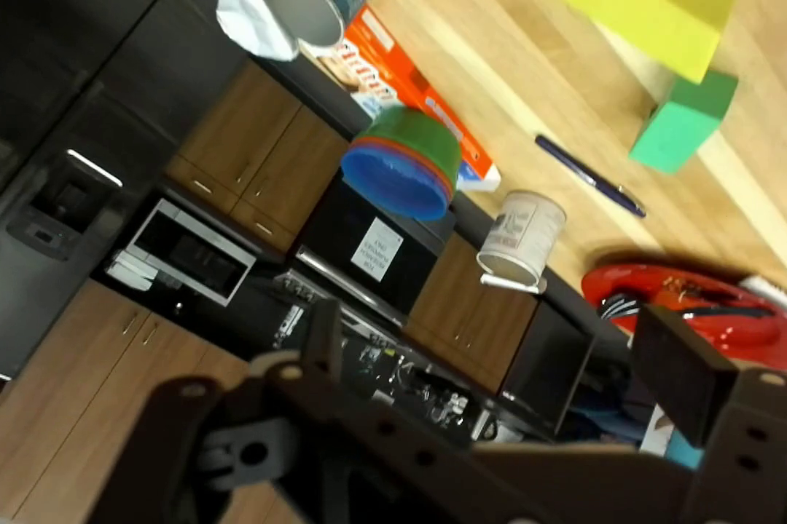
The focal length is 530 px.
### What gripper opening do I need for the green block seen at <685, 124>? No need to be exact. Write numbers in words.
four centimetres

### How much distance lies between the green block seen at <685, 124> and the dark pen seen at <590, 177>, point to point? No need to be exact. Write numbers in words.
seventeen centimetres

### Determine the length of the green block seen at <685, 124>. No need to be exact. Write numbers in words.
eight centimetres

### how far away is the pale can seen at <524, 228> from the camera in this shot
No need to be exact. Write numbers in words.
fifty-nine centimetres

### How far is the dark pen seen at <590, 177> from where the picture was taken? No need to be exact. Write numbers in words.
fifty-two centimetres

